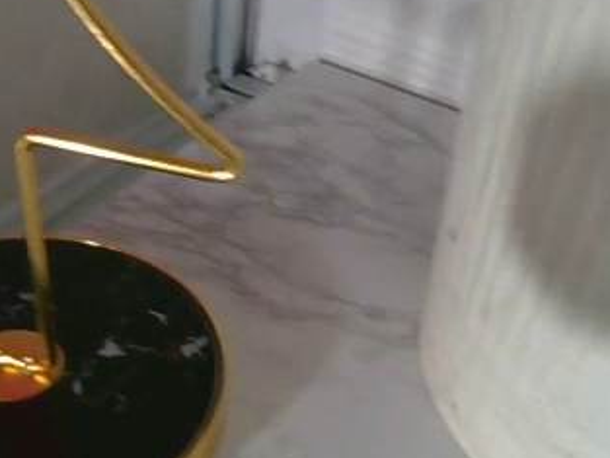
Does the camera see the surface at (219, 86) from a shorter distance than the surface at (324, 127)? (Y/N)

N

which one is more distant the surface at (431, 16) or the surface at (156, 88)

the surface at (431, 16)

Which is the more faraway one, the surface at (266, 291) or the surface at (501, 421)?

the surface at (266, 291)

